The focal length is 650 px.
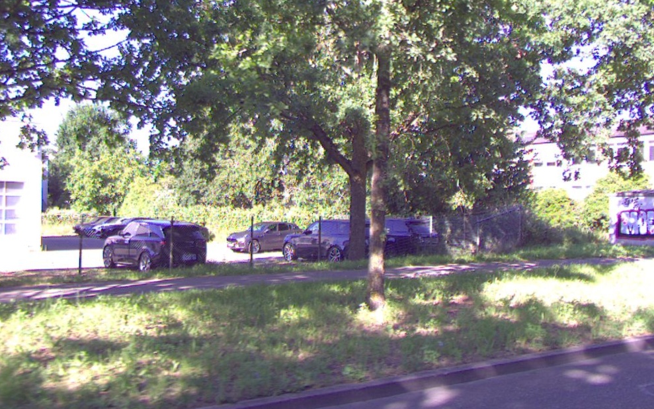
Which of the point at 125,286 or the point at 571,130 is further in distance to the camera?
the point at 571,130

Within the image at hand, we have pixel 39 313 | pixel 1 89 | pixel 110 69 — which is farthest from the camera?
pixel 110 69

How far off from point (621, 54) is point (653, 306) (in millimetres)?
9404

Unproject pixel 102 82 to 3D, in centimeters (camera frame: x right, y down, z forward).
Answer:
(-527, -274, 1467)

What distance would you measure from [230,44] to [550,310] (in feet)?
18.8

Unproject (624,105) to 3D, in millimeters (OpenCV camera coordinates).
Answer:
(7776, -2518, 18424)

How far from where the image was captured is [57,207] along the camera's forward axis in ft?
190

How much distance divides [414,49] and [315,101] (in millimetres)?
9151

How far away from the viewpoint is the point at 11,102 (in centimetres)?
1350

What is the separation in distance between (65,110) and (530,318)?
70.0 meters

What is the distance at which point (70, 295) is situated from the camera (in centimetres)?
926

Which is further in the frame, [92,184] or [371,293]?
[92,184]

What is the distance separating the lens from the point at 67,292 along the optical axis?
10115 mm

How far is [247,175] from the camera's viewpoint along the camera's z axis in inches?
1791

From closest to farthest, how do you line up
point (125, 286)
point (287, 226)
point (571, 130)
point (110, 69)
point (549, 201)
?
point (125, 286), point (110, 69), point (571, 130), point (287, 226), point (549, 201)

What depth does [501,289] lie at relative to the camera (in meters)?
11.3

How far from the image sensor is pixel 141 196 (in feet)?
188

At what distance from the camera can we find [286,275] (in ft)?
43.8

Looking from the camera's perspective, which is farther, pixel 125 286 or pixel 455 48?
pixel 125 286

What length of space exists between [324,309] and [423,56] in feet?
11.7

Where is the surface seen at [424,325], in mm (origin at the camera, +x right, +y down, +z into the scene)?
(1154, 1418, 8157)

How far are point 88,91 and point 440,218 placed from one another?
2234cm

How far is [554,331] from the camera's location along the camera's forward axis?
26.6 ft
